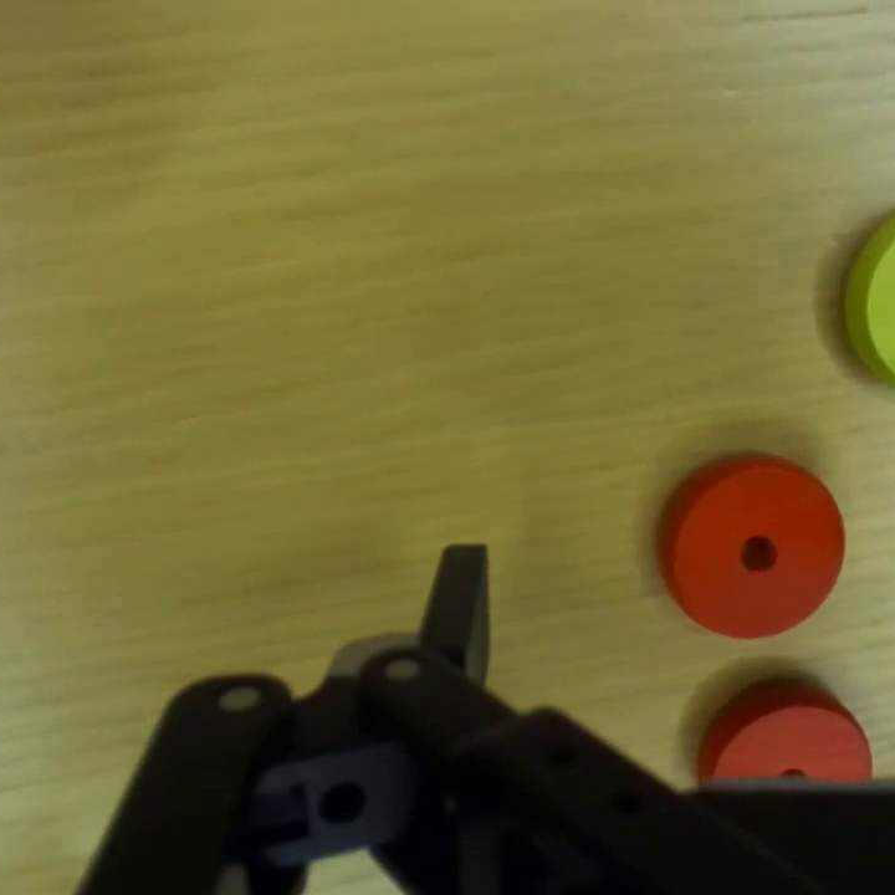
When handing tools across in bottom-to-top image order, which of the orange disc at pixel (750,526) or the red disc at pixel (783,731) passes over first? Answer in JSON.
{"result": "the red disc"}
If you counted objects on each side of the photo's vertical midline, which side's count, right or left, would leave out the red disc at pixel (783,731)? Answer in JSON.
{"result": "left"}
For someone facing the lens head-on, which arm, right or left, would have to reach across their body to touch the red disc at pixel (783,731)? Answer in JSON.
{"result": "right"}
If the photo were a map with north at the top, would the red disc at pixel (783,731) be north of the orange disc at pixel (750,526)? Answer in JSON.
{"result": "no"}
